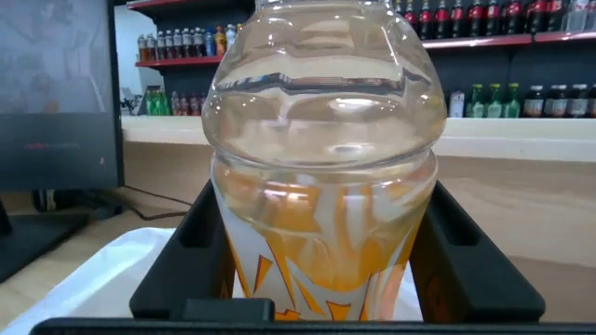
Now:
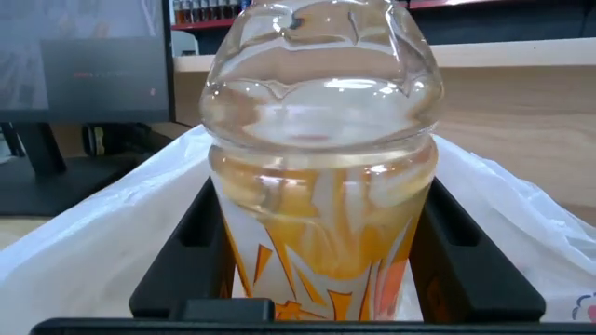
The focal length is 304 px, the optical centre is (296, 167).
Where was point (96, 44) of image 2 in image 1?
[47, 118]
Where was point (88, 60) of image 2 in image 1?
[38, 133]
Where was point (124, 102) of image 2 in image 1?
[73, 171]
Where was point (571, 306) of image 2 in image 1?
out of view
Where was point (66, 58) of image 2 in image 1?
[16, 130]
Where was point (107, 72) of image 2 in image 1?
[57, 143]
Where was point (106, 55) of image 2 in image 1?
[57, 128]
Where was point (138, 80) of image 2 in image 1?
[87, 151]
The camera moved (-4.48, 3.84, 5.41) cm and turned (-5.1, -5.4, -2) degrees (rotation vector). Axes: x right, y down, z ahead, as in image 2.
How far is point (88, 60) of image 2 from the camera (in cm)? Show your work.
Match in image 1: (38, 133)
Lens distortion: small
With the camera's turn undone = (38, 133) rotated by (5.1, 5.4, 2) degrees = (82, 101)
Parallax in y = 101 - 60 = 41 px
Pixels from centre = 101 - 167 = -66 px
Depth = (focal length * move down - pixels from centre * move ahead) / parallax = (304 * 3.84 - (-66) * 5.41) / 41 = (1167.36 - (-357.06)) / 41 = 1524.42 / 41 = 37.2 cm
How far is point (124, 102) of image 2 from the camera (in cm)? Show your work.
Match in image 1: (73, 171)
Lens distortion: small
With the camera's turn undone = (73, 171) rotated by (5.1, 5.4, 2) degrees = (114, 138)
Parallax in y = 138 - 102 = 36 px
Pixels from centre = 138 - 167 = -29 px
Depth = (focal length * move down - pixels from centre * move ahead) / parallax = (304 * 3.84 - (-29) * 5.41) / 36 = (1167.36 - (-156.89)) / 36 = 1324.25 / 36 = 36.8 cm
